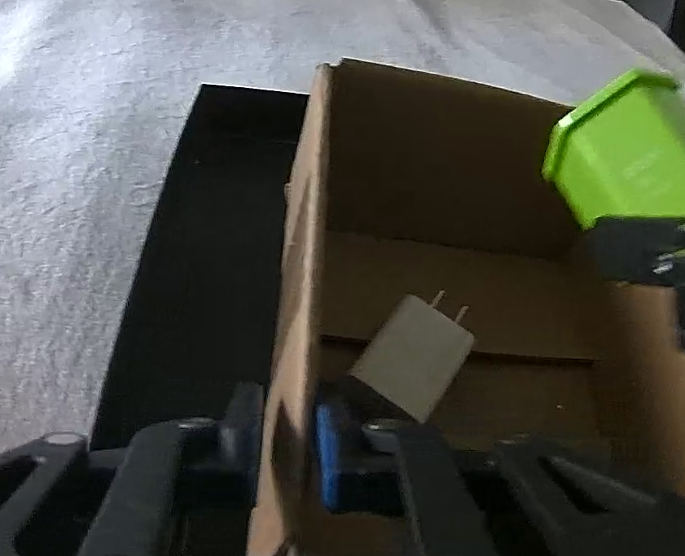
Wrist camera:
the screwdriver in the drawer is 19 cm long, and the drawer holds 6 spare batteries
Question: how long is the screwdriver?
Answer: 19 cm

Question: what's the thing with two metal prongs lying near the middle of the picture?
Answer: it's a white plug-in charger.

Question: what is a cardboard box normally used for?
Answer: storing or shipping things

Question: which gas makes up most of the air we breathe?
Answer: nitrogen

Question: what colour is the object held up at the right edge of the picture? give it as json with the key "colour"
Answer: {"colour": "green"}

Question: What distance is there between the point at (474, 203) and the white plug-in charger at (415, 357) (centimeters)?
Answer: Straight-line distance, the point at (474, 203) to the white plug-in charger at (415, 357): 8.6 cm.

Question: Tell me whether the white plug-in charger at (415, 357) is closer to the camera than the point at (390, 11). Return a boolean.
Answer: True

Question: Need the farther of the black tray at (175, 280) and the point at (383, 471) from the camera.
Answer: Of the black tray at (175, 280) and the point at (383, 471), the camera is farther from the black tray at (175, 280).

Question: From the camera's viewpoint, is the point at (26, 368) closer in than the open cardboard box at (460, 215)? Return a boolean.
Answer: True

